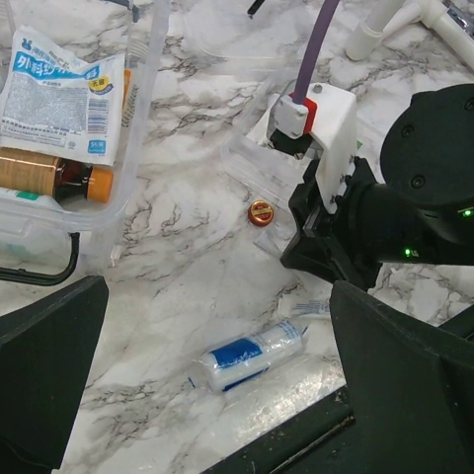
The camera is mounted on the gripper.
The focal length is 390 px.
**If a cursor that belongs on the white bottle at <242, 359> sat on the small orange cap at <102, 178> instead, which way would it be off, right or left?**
left

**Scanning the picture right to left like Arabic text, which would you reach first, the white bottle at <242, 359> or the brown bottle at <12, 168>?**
the white bottle

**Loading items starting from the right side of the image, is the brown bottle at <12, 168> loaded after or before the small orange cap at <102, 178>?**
after

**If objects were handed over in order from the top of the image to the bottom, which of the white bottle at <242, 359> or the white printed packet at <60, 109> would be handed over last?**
the white bottle

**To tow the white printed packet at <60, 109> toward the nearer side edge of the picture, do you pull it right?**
no

